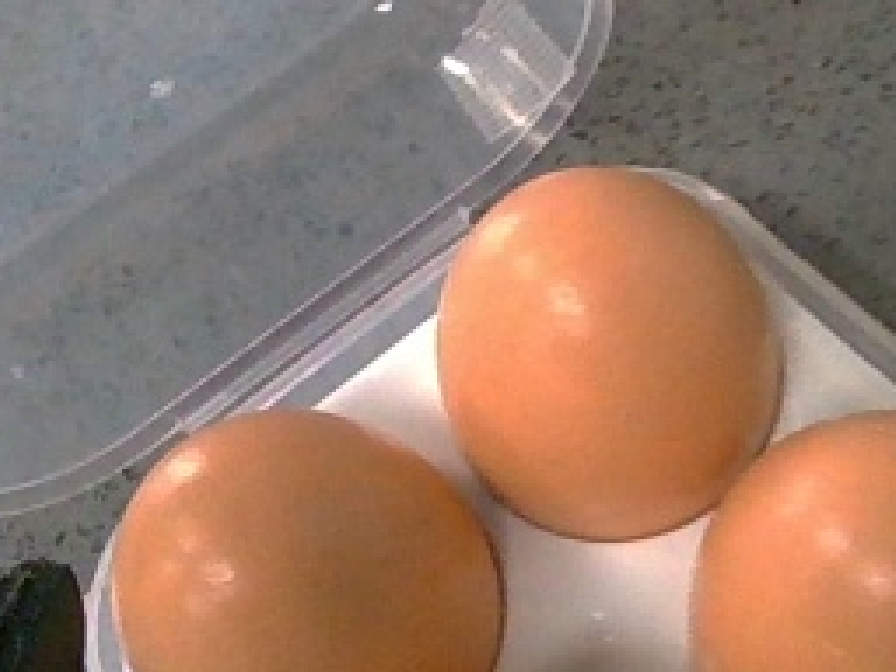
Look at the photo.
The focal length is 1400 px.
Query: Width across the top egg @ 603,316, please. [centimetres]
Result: 4
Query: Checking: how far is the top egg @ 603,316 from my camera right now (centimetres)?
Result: 16
